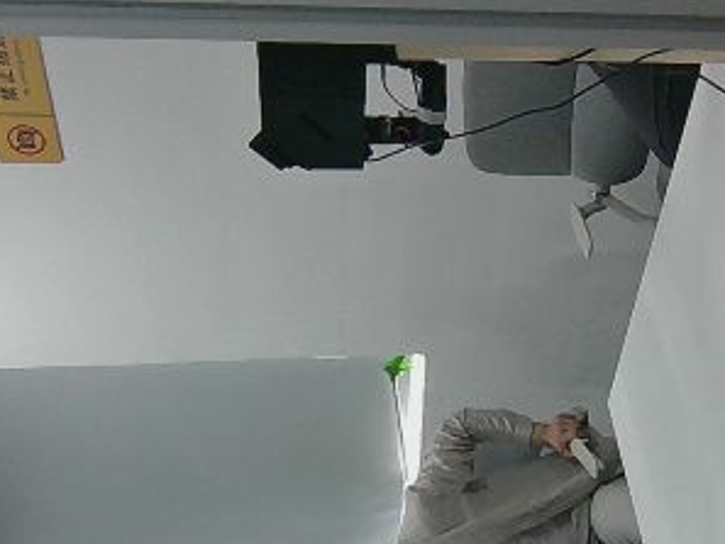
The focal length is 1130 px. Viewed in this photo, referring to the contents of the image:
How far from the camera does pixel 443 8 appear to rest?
0.519 meters

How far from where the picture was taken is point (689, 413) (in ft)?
4.812

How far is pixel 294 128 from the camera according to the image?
4.407 feet

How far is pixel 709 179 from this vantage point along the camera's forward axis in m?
1.394

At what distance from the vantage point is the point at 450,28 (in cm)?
52.6

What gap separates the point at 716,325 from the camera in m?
1.364

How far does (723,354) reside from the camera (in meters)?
1.336

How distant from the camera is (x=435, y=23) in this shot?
0.524 m
